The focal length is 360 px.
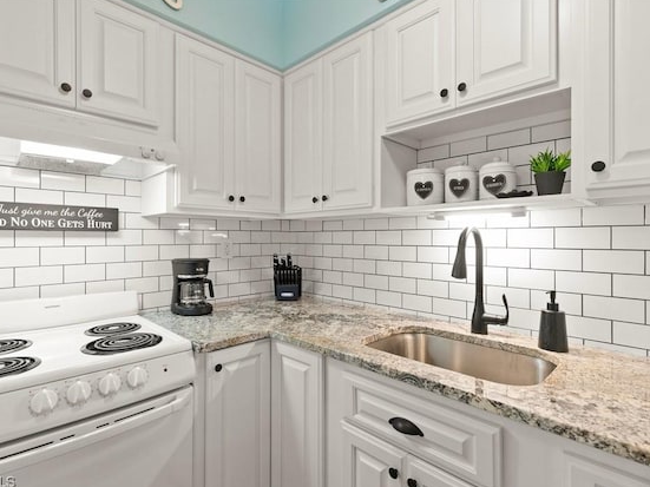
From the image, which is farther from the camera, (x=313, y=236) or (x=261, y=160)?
(x=313, y=236)

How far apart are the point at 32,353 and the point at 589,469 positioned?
5.53 feet

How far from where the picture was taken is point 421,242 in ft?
6.15

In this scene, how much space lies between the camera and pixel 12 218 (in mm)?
1468

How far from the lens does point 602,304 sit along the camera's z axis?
1374mm

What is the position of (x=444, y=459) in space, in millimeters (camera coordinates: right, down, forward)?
(343, 626, 1049)

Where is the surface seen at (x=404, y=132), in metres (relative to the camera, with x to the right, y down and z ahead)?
(0.35, -0.50, 1.62)

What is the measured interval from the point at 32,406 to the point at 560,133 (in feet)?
6.62

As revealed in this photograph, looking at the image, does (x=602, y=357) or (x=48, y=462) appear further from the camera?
(x=602, y=357)

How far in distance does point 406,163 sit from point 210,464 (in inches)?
62.9

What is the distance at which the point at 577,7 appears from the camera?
1130 millimetres

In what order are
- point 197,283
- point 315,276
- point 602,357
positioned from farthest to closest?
point 315,276 → point 197,283 → point 602,357

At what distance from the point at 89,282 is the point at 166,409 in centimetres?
83

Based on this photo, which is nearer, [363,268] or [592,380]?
[592,380]

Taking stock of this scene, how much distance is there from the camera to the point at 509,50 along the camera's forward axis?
127cm

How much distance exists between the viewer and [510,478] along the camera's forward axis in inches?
36.9

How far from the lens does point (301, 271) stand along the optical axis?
2.41 m

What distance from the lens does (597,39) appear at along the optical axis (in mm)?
1086

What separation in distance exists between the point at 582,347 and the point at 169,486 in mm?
1640

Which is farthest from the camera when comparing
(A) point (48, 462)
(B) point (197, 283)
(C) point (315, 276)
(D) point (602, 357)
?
(C) point (315, 276)

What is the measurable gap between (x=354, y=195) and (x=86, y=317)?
139 cm

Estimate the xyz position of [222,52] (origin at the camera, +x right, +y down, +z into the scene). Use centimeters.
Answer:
(-53, -99, 184)

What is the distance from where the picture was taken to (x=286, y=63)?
6.90ft
